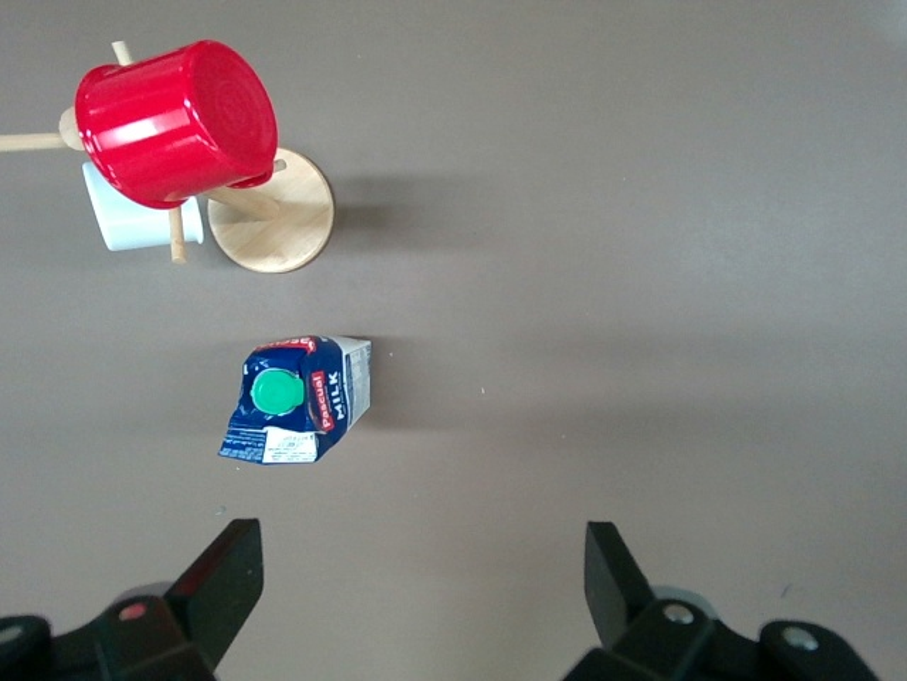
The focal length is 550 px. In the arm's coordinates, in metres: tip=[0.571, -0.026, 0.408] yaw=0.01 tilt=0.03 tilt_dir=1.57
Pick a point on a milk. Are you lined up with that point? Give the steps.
Milk: at (296, 403)
Where the gripper would land: (449, 382)
Offset right in the picture ≈ -0.102 m
Offset up in the picture ≈ 0.011 m (measured parallel to the ground, though from here the point appears below the landing spot)
Picture right, in the arm's axes = (cos(yaw), sin(yaw)) = (cos(0.01), sin(0.01)) = (1.000, 0.010)
Picture up, in the arm's axes = (-sin(yaw), cos(yaw)) = (-0.010, 1.000)
Move = offset right × picture right + offset up × picture up = -0.102 × (1.000, 0.010) + 0.011 × (-0.010, 1.000) = (-0.102, 0.010) m
Goal = tip + move = (0.571, -0.026) + (-0.102, 0.010) = (0.469, -0.016) m
Distance to move = √((-0.102)² + 0.010²) = 0.102 m
Lined up (within 0.02 m)? 0.102 ≥ 0.02, so no
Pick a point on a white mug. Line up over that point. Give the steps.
White mug: at (124, 222)
Where the gripper would land: (449, 382)
Offset right in the picture ≈ -0.231 m
Offset up in the picture ≈ 0.143 m
Picture right, in the arm's axes = (cos(yaw), sin(yaw)) = (cos(0.01), sin(0.01)) = (1.000, 0.010)
Picture up, in the arm's axes = (-sin(yaw), cos(yaw)) = (-0.010, 1.000)
Move = offset right × picture right + offset up × picture up = -0.231 × (1.000, 0.010) + 0.143 × (-0.010, 1.000) = (-0.232, 0.141) m
Goal = tip + move = (0.571, -0.026) + (-0.232, 0.141) = (0.339, 0.115) m
Distance to move = √((-0.232)² + 0.141²) = 0.271 m
Lined up already (within 0.02 m)? 0.271 ≥ 0.02, so no
